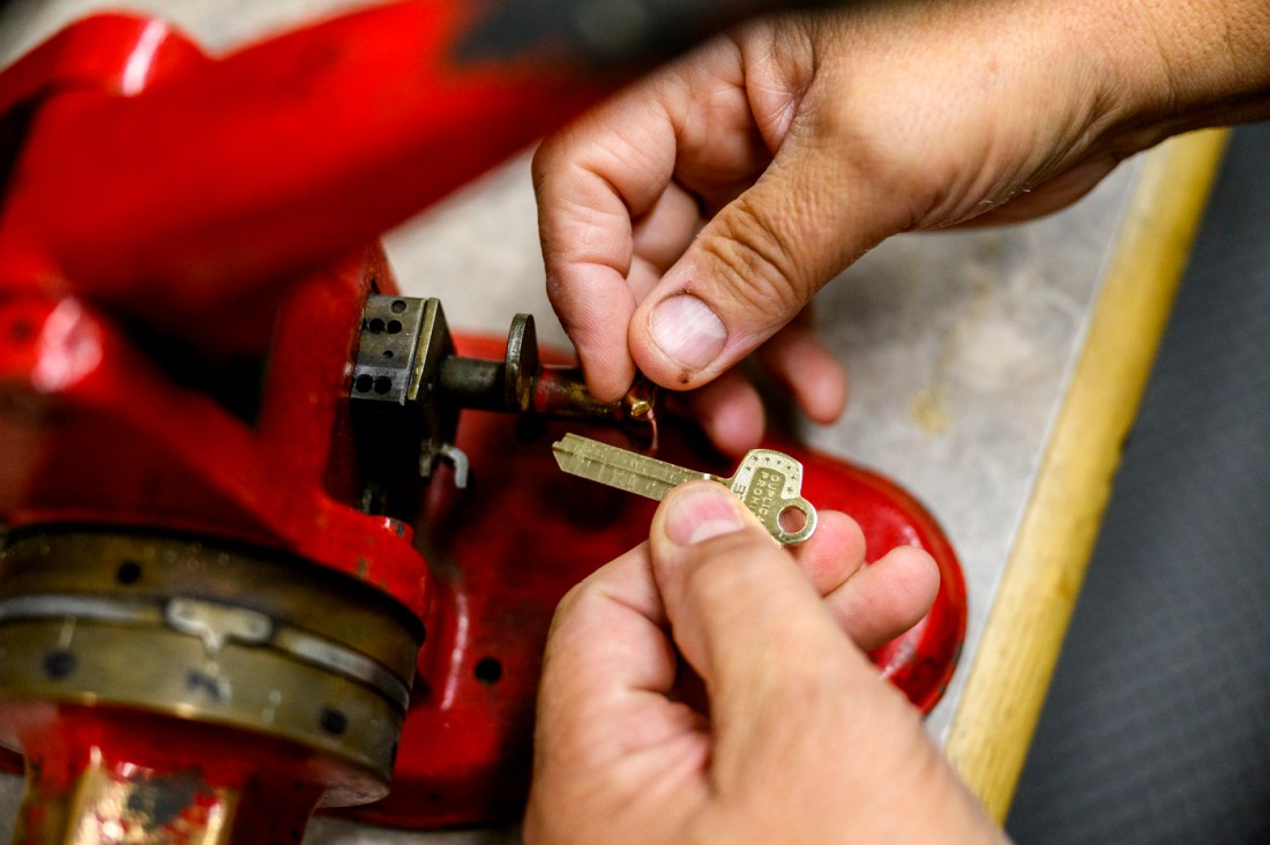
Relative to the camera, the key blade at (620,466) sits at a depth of 30.0 centimetres.
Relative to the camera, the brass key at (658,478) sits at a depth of 29.8 centimetres.
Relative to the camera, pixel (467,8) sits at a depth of 21.6 centimetres.
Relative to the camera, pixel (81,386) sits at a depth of 23.1 centimetres.
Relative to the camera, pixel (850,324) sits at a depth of 39.8 centimetres.
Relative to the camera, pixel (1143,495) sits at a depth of 40.4 centimetres.
